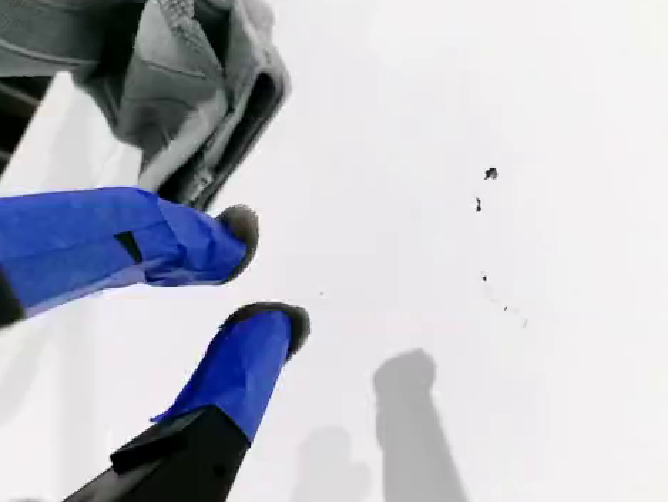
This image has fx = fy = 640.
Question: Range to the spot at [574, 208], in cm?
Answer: The spot at [574, 208] lies at roughly 14.0 centimeters from the camera.

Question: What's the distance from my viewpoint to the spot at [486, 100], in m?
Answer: Measured from the camera, the spot at [486, 100] is 0.165 meters away.

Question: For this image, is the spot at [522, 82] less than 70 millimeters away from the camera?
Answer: No

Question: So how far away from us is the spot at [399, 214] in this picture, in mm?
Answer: In camera coordinates, the spot at [399, 214] has a depth of 180 millimeters.

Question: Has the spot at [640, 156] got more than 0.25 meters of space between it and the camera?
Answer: No

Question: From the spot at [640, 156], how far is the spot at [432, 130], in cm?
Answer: The vector from the spot at [640, 156] to the spot at [432, 130] has a length of 5.8 centimeters.

